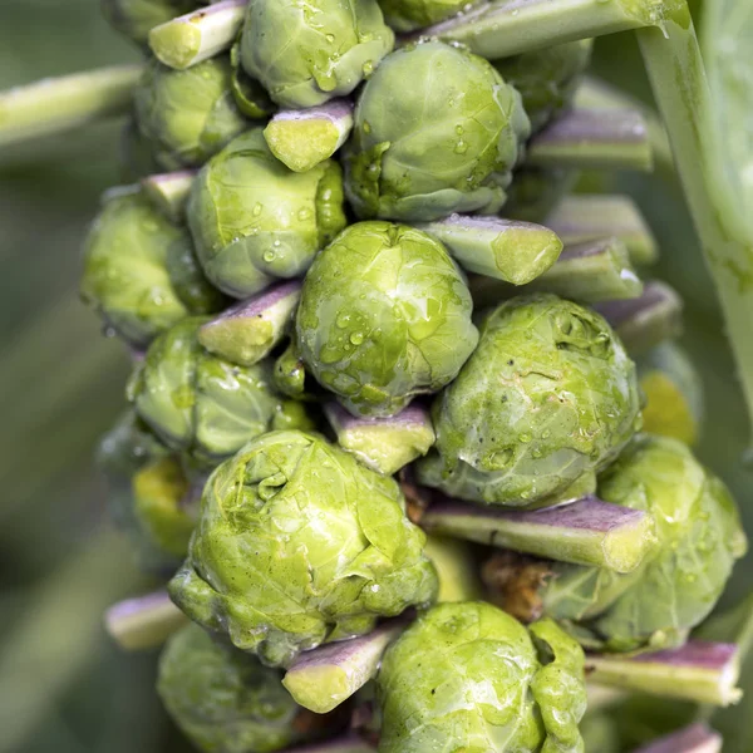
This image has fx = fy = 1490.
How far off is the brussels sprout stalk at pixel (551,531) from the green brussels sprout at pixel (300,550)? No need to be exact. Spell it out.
forty-two millimetres
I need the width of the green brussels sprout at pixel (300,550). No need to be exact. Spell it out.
thirty-seven millimetres
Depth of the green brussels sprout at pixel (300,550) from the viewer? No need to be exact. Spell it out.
two hundred twenty-two millimetres
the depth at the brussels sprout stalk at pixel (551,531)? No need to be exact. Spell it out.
two hundred thirty-eight millimetres
